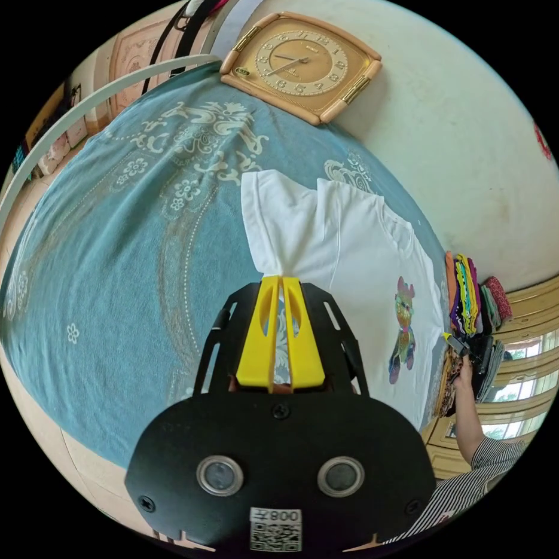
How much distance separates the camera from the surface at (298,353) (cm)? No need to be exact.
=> 7 centimetres
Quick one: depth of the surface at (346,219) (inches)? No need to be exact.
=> 13 inches
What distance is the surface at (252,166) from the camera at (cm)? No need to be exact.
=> 26 centimetres
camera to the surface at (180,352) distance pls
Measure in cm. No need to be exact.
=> 16 centimetres
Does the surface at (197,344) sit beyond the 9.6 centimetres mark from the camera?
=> yes
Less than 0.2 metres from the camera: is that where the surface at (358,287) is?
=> no
